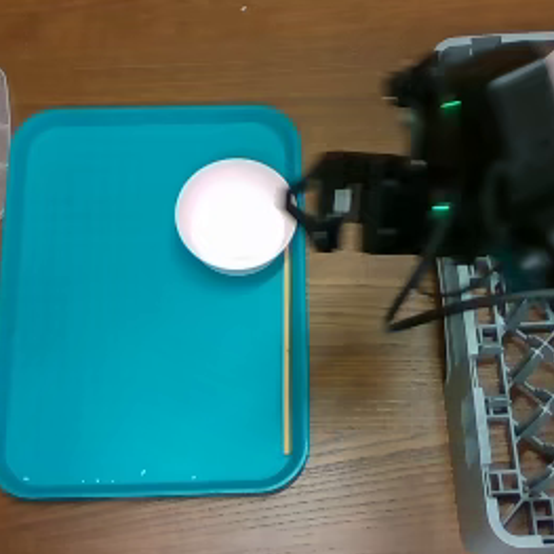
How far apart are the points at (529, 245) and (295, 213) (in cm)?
21.8
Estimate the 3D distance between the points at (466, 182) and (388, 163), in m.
0.057
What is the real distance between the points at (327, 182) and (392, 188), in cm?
4.4
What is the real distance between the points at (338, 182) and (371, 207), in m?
0.028
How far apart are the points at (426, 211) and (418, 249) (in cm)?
4.3
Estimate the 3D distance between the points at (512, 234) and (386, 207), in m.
0.128
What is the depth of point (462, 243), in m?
0.609
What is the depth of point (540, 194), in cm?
54.5
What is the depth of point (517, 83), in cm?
52.1
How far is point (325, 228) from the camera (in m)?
0.641
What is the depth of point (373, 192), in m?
0.628
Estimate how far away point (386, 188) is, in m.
0.634
